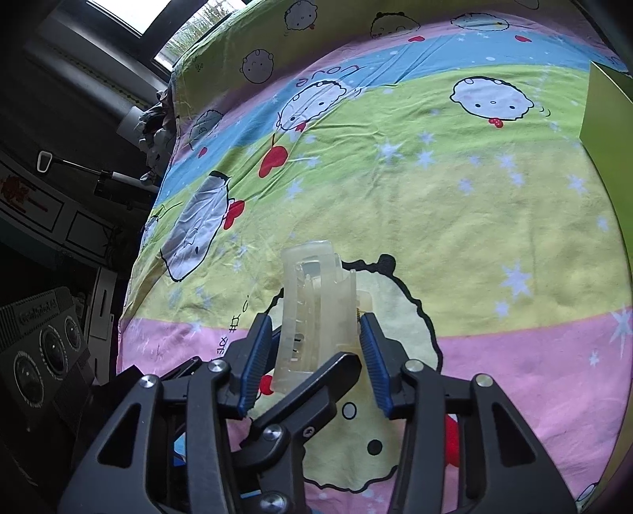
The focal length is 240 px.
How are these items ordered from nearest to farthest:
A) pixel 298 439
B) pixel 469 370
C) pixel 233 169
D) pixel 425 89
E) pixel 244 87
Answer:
1. pixel 298 439
2. pixel 469 370
3. pixel 425 89
4. pixel 233 169
5. pixel 244 87

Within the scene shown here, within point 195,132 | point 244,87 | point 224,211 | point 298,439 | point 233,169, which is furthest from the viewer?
point 195,132

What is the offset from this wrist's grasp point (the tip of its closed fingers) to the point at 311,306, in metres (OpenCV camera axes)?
(-0.004, -0.010, 0.006)

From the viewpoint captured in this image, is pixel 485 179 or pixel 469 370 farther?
pixel 485 179

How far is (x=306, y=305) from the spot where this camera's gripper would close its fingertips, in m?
0.014

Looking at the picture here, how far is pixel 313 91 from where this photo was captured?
266mm

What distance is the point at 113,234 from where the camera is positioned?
1.685m

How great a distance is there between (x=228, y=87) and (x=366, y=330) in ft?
1.792

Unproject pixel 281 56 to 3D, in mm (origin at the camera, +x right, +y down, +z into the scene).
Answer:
(-72, -399, 351)

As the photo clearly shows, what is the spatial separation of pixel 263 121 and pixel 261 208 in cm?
16.8

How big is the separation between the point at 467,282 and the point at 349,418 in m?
0.099

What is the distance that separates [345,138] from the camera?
203 millimetres

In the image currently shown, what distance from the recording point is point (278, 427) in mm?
64

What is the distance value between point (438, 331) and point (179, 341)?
0.250 meters

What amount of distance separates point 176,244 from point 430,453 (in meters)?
0.364

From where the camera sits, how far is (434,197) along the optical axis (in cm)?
13.9

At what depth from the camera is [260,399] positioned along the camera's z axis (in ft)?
0.469

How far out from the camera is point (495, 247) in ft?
0.355

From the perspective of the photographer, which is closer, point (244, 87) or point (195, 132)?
point (244, 87)

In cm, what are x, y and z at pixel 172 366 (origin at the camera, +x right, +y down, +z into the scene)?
(-16.1, 11.9, 21.4)

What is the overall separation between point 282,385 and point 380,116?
22.5 cm

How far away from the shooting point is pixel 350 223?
0.166 m

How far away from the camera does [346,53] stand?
281 mm

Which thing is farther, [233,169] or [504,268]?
[233,169]

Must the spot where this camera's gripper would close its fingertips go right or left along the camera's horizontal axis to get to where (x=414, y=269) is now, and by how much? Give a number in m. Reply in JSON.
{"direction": "right", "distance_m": 0.054}

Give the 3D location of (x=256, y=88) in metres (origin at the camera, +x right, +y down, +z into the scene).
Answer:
(-0.125, -0.349, 0.398)

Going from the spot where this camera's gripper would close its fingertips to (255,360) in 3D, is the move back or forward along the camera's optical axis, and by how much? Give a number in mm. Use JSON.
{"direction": "back", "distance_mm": 42}
